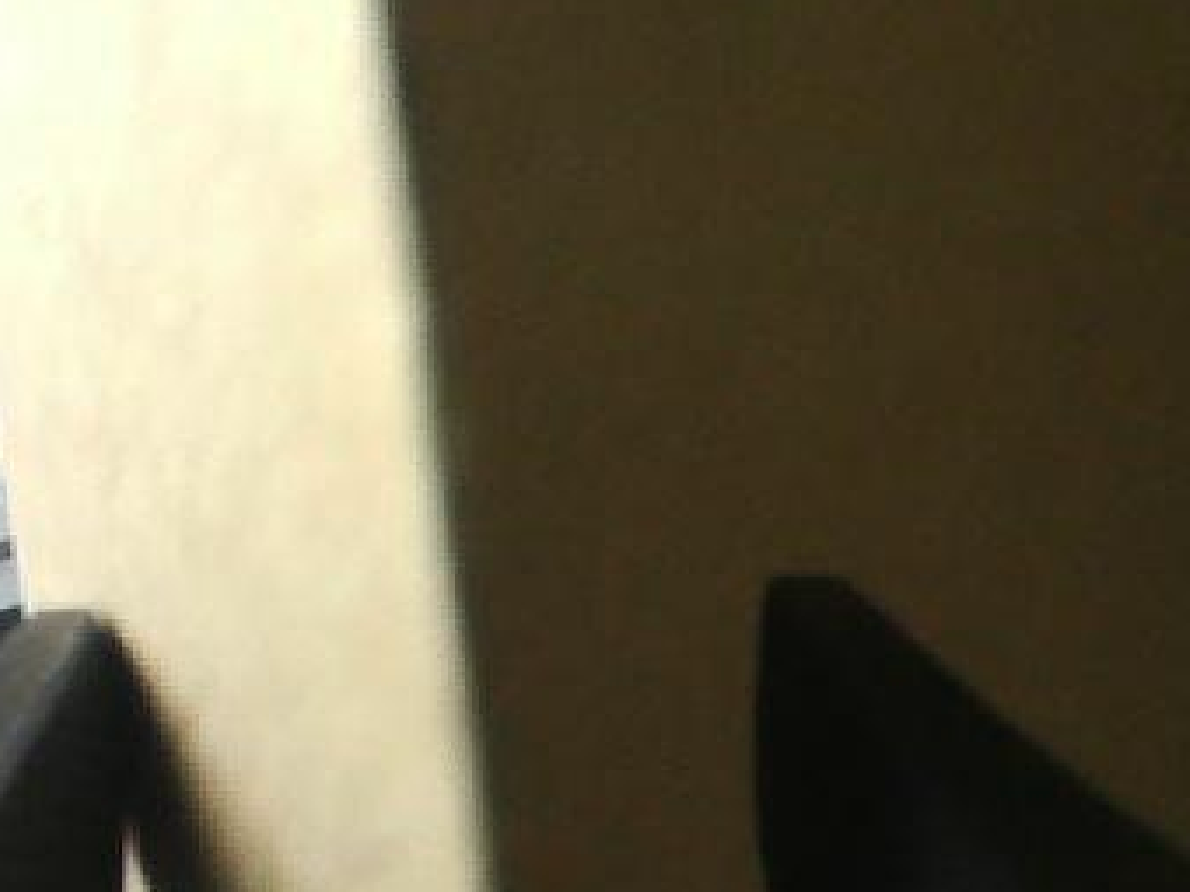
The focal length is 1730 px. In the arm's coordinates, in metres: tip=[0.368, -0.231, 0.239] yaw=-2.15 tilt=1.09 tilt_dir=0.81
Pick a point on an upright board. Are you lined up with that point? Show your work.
Upright board: at (159, 208)
Where the gripper would land if lowered straight down: (447, 716)
Error right in the image ~ 0.001 m
Error up in the image ~ 0.037 m
Image right, in the arm's axes = (cos(yaw), sin(yaw)) = (cos(-2.15), sin(-2.15)) = (-0.547, -0.837)
Image up, in the arm's axes = (-sin(yaw), cos(yaw)) = (0.837, -0.547)
Move = error right * image right + error up * image up = 0.001 * (-0.547, -0.837) + 0.037 * (0.837, -0.547) = (0.030, -0.021) m
New position = tip + move = (0.368, -0.231) + (0.030, -0.021) = (0.398, -0.252) m
Length of the move = sqrt(0.030**2 + (-0.021)**2) = 0.037 m
Lined up (within 0.02 m)? 0.037 >= 0.02, so no
